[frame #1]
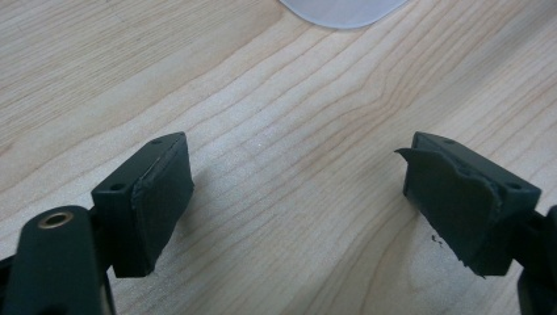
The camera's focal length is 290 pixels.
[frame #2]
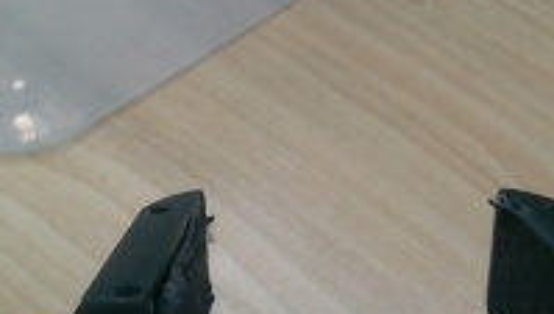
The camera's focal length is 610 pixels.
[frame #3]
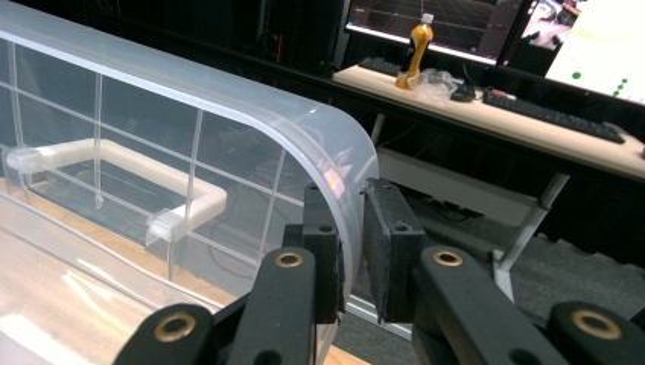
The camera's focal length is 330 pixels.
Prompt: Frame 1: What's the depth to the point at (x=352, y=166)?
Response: 0.111 metres

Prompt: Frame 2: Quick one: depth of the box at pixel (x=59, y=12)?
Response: 0.184 metres

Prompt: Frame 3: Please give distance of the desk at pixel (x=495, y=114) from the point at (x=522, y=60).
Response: 0.365 metres

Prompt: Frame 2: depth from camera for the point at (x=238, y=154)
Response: 0.221 metres

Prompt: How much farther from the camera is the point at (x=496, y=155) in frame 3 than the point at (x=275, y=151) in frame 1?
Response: 1.604 metres

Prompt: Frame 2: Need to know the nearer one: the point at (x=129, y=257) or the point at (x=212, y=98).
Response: the point at (x=129, y=257)

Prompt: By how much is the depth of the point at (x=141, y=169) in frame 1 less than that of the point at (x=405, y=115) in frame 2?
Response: 0.174 metres

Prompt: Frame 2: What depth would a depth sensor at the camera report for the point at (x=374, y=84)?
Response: 0.257 metres

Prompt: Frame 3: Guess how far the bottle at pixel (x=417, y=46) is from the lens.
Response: 1.020 metres

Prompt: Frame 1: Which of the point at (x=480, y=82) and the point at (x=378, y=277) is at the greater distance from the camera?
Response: the point at (x=480, y=82)

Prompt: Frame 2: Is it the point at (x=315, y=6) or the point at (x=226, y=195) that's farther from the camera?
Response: the point at (x=315, y=6)

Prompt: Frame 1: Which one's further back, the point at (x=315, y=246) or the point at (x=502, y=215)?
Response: the point at (x=315, y=246)

